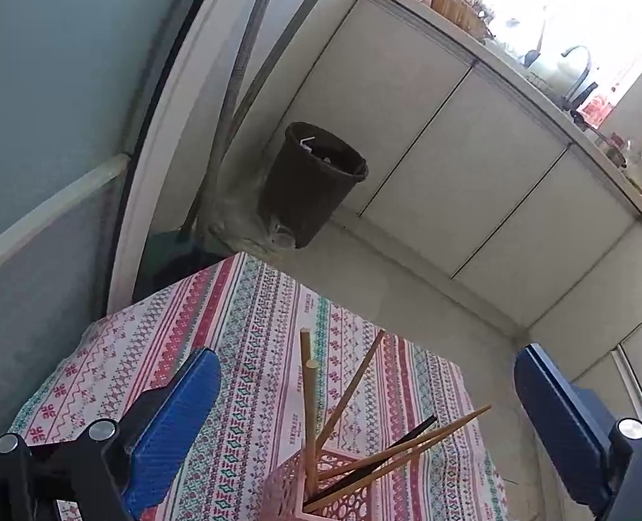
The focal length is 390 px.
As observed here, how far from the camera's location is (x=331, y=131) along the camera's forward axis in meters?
1.181

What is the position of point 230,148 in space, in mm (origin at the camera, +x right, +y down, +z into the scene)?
(-229, -276, 915)

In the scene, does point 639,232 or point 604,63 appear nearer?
point 639,232

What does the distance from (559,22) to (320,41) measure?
3.873 feet

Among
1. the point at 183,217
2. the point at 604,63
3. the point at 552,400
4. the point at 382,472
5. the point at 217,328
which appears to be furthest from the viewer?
the point at 604,63

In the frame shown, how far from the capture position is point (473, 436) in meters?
0.543

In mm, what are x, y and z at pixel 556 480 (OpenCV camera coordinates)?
(647, 648, 816)

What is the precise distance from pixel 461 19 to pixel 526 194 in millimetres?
613

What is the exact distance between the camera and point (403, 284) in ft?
4.296

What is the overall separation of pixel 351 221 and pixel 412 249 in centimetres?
23.3

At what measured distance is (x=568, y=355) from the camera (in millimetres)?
1060

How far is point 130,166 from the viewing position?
0.324m

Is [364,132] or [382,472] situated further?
[364,132]

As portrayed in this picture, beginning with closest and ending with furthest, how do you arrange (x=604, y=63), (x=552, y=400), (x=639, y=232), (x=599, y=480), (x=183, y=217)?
(x=599, y=480), (x=552, y=400), (x=183, y=217), (x=639, y=232), (x=604, y=63)

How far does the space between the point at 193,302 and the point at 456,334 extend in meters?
1.004

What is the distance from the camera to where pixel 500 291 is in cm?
130.7

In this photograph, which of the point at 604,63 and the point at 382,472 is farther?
the point at 604,63

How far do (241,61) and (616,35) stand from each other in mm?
1776

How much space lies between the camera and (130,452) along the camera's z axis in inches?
2.79

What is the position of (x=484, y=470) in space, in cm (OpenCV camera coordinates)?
(24.6, 33.8, 50.3)

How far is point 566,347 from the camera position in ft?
3.568

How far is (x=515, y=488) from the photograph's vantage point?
0.830 meters

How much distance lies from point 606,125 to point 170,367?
1870 millimetres
